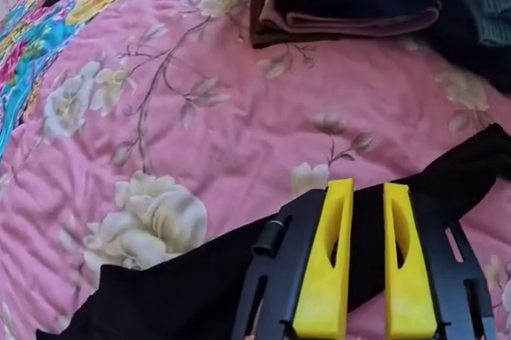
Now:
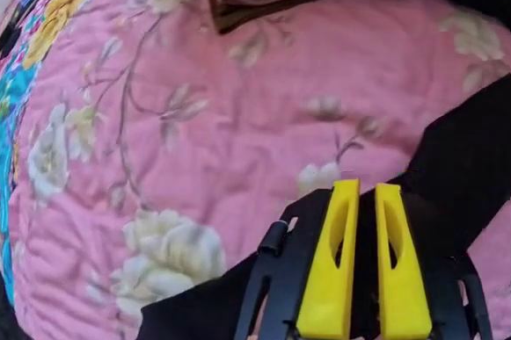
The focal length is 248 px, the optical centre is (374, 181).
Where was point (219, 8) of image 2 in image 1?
[258, 27]
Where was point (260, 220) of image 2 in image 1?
[249, 203]
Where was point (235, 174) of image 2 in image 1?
[237, 158]
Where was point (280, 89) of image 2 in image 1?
[293, 99]
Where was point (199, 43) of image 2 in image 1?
[234, 49]
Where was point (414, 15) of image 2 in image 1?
[415, 65]
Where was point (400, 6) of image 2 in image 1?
[405, 56]
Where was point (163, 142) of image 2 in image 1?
[180, 119]
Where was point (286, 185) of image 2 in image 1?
[280, 176]
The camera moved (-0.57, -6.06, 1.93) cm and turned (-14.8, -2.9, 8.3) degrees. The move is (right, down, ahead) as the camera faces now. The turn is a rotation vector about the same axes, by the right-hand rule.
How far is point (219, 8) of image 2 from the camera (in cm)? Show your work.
Match in image 1: (258, 27)
Lens distortion: too large to triangulate
Depth by eye: about 22.7 cm
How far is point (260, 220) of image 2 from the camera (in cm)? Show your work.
Match in image 1: (249, 203)
Lens distortion: too large to triangulate
Depth by eye: about 22.2 cm
